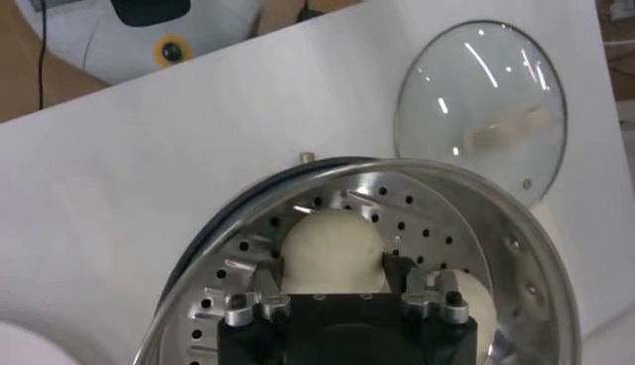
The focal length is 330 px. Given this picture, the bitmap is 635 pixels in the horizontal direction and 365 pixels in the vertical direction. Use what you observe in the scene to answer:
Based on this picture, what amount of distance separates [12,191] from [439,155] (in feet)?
1.581

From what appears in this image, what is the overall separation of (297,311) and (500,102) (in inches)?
17.66

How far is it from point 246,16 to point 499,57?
0.665 m

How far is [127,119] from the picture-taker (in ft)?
1.123

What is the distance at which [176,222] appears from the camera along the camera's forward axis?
0.360m

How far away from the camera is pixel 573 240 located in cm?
51.9

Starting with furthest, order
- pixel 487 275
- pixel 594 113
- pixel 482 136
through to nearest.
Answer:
pixel 594 113
pixel 482 136
pixel 487 275

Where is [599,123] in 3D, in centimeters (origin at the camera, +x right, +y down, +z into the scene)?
(44.5, -10.4, 51.5)

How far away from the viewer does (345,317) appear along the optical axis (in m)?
0.146

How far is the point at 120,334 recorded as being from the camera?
35.2 centimetres

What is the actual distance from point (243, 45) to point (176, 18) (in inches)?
23.11

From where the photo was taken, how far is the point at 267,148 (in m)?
0.382

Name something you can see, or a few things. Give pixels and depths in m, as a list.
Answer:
- bun (332, 250): 0.224 m

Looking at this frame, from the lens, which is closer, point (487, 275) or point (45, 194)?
point (487, 275)

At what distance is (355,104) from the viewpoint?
0.408 metres

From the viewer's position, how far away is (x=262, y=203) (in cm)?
17.0

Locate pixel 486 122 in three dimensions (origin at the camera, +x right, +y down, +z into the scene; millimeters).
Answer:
(221, -88, 432)

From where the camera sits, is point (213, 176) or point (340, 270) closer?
point (340, 270)
